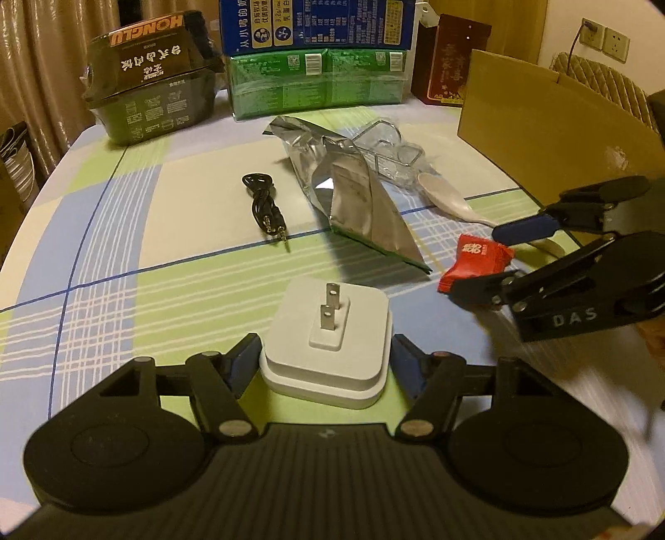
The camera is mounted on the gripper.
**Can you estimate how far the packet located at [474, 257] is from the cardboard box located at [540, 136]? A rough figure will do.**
181 millimeters

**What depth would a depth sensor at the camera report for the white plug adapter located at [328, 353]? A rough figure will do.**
128 millimeters

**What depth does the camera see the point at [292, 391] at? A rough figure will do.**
134 millimeters

